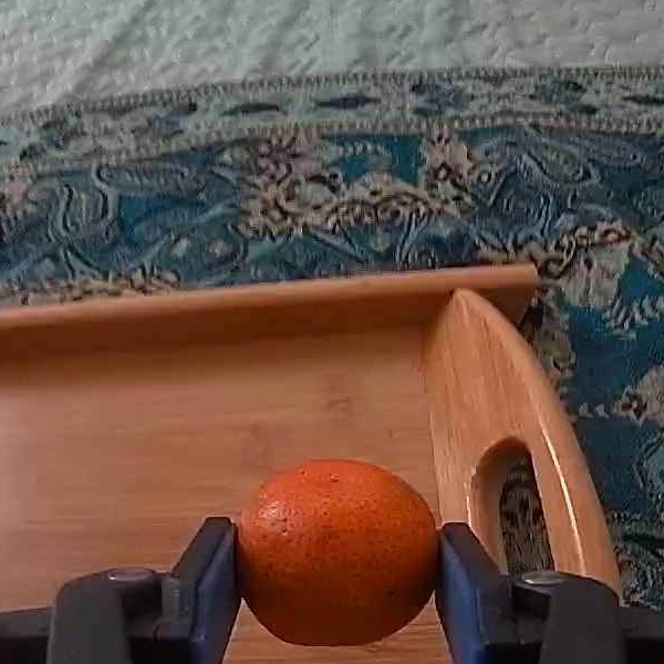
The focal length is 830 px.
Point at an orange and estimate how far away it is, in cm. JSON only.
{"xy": [338, 549], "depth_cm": 12.6}
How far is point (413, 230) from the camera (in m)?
0.350
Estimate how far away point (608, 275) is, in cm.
29.9
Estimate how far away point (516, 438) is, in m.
0.220
